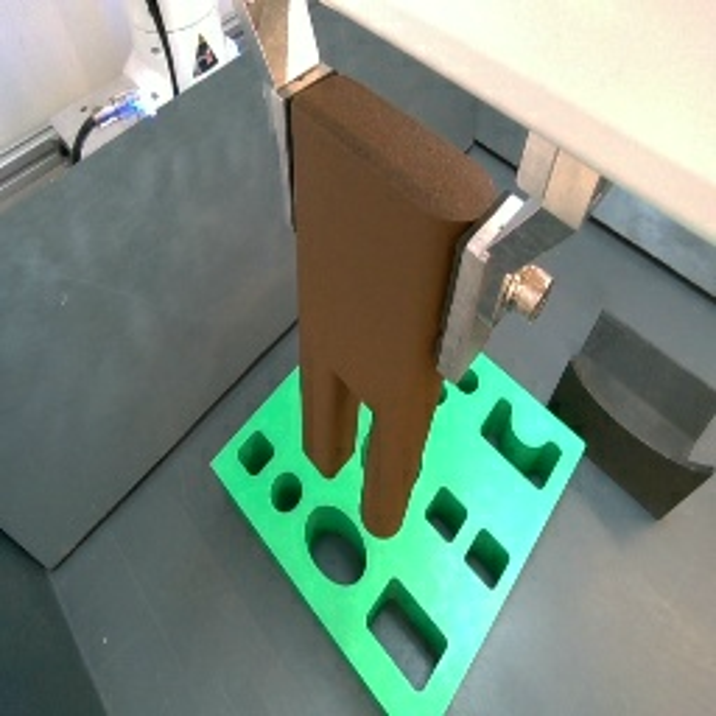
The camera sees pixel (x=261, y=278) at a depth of 477 mm.
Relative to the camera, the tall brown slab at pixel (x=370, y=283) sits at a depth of 143 mm.
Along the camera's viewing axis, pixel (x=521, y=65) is 71 mm out.
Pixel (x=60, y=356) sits 372 mm from the camera.
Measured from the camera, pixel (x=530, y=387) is 456 mm away.
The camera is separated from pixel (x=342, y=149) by 127 mm.
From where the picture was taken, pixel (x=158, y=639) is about 360 mm away.
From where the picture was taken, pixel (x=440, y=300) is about 128 mm away.
